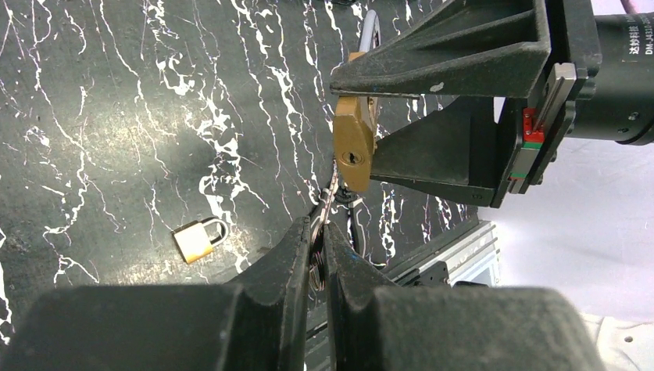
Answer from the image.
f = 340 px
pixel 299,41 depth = 459 millimetres
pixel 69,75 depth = 308 millimetres
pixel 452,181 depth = 182 millimetres
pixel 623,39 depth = 140 millimetres
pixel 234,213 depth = 402 millimetres
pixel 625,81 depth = 140 millimetres
